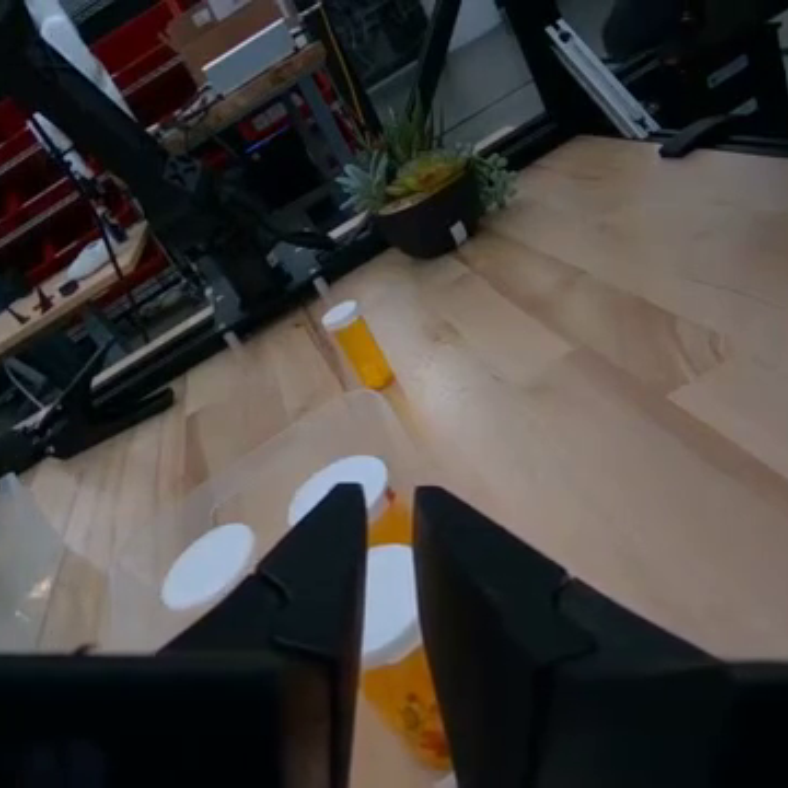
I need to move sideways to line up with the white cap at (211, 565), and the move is 6.2 centimeters to the left.
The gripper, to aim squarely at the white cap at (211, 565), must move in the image down.
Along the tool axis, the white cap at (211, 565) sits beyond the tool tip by 15.3 centimeters.
